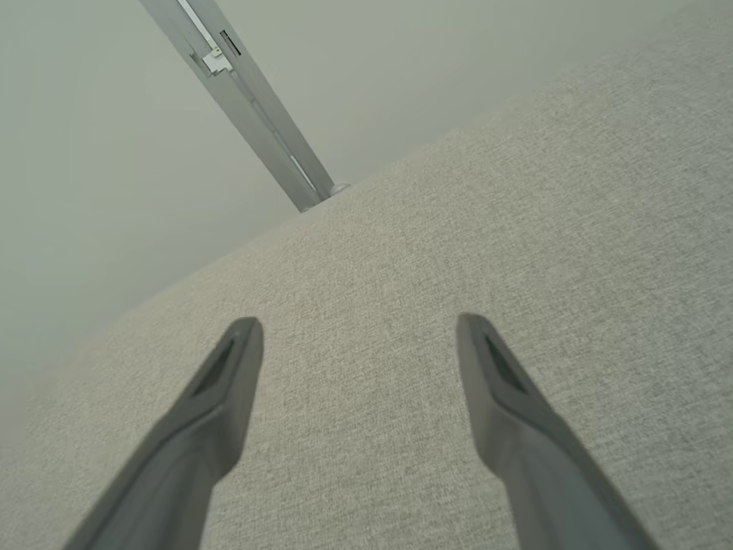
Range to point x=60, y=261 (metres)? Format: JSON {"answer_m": 0.793}
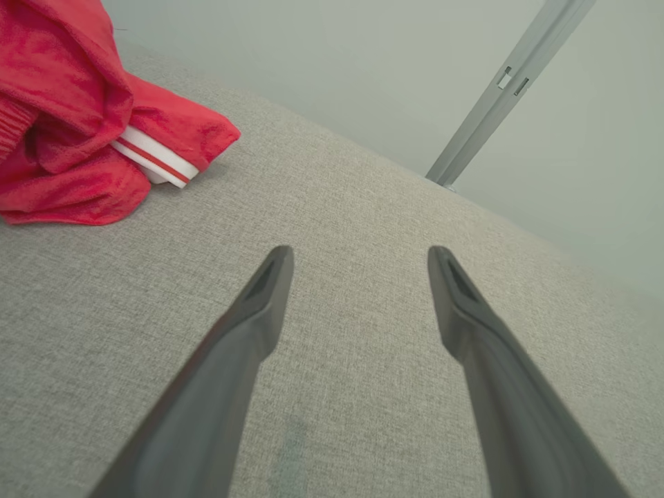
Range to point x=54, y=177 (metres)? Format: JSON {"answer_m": 0.174}
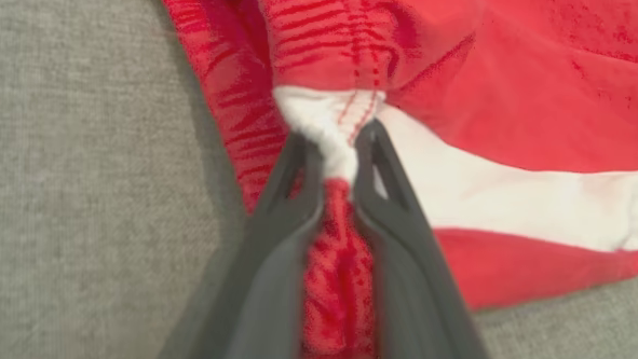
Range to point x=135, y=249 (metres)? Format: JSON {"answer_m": 0.106}
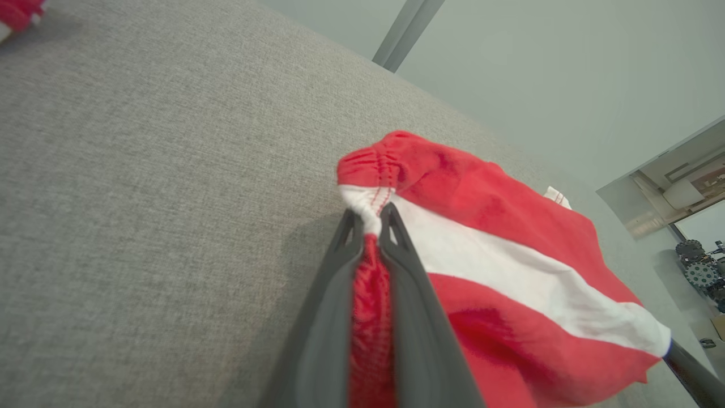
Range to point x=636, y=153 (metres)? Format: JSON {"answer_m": 0.882}
